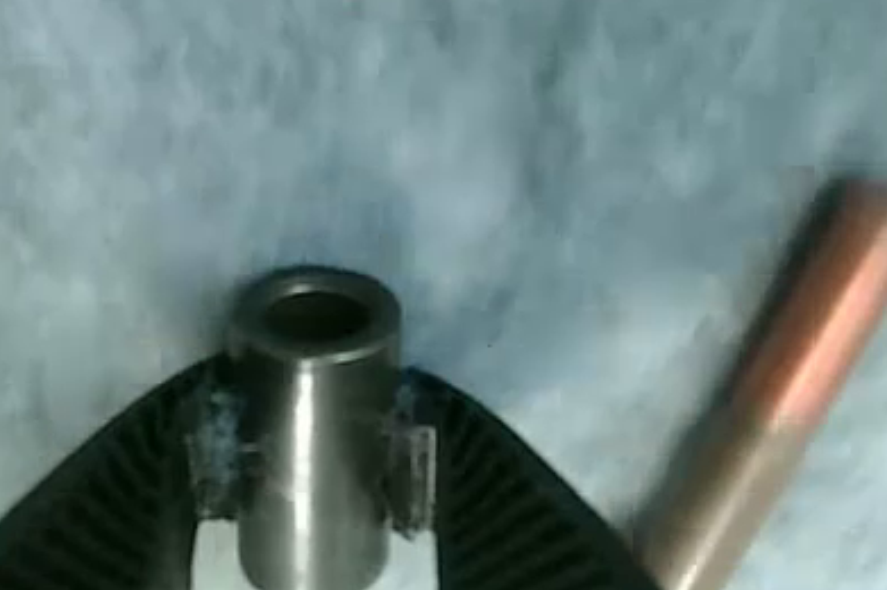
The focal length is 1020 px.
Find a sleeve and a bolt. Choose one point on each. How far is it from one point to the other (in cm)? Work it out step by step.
Sleeve: at (316, 452), depth ≈ 11.2 cm
Bolt: at (779, 389), depth ≈ 12.8 cm
Gap across the image ≈ 5.7 cm
Depth gap = 12.8 − 11.2 = 1.6 cm
Straight-line distance = √(gap across the image² + depth gap²) = √(5.7² + 1.6²) = 5.9 cm
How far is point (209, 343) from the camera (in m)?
0.138
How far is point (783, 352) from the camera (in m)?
0.127
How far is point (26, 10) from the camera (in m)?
0.118
